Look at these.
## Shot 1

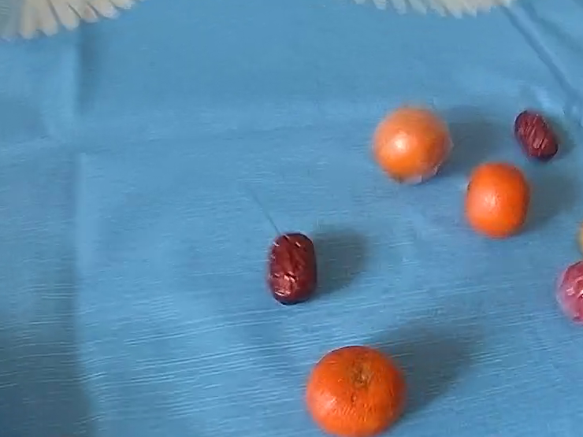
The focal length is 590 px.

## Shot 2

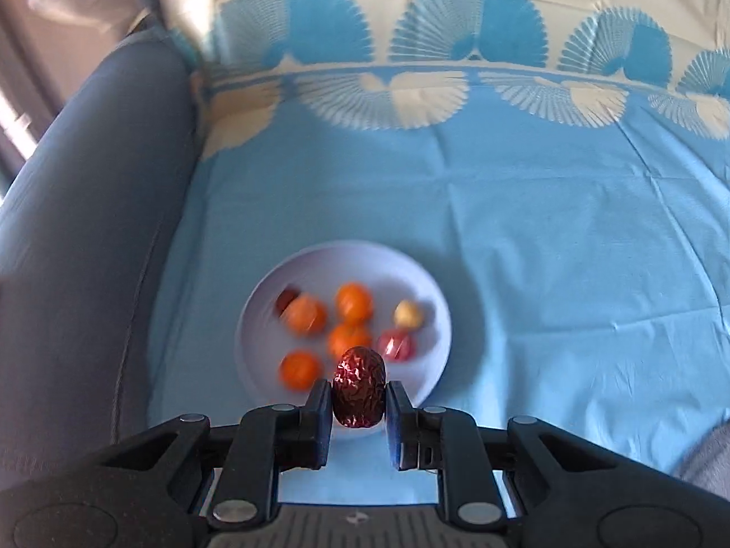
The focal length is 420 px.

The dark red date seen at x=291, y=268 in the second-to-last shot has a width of 2.0 centimetres.
